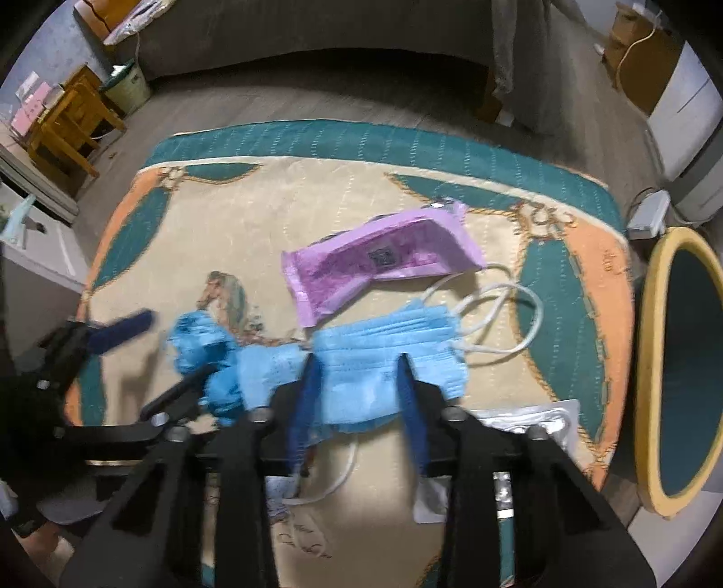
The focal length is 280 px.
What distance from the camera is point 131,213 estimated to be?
0.720 feet

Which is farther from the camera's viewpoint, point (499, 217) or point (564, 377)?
point (499, 217)

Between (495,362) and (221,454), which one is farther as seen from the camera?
(495,362)

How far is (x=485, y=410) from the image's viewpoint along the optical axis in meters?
0.13

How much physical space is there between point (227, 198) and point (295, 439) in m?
0.20

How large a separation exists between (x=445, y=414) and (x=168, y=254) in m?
0.24

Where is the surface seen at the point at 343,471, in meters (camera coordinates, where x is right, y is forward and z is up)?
(-0.008, 0.136, -0.100)

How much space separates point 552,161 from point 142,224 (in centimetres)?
71.2

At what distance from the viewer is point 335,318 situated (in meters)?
0.16

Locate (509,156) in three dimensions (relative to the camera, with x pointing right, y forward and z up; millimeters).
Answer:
(112, 165, 104)

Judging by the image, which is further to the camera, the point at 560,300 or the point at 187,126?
the point at 187,126

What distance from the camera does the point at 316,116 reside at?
1.780 ft

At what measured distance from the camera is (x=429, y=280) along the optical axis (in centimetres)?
15.9

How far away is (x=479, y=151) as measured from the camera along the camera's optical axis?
6.66 inches

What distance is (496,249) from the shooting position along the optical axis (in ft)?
0.51

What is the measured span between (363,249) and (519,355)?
107mm

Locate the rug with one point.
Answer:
(253, 217)

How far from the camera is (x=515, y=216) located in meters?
0.16
